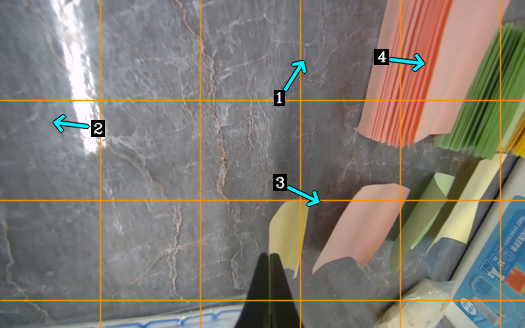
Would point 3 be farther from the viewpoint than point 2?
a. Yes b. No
a.
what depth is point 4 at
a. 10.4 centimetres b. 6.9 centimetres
a.
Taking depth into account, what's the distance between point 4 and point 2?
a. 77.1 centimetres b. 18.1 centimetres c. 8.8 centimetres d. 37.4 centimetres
b.
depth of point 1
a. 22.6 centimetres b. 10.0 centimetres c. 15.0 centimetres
b.
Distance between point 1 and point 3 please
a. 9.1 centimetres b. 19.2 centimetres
a.
